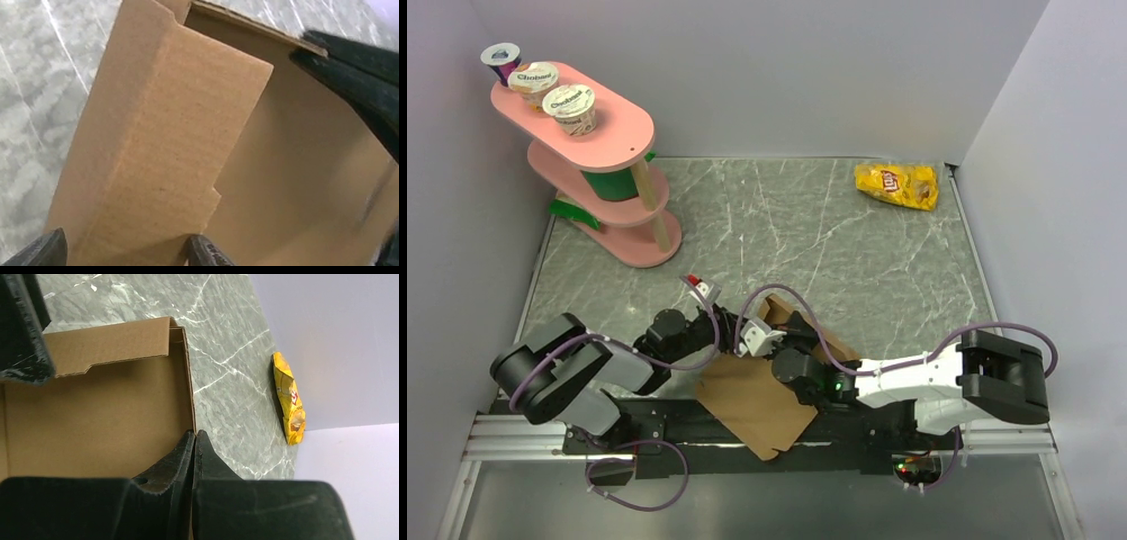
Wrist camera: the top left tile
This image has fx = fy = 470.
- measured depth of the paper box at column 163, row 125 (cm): 12.9
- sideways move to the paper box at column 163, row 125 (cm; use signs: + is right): 1.1
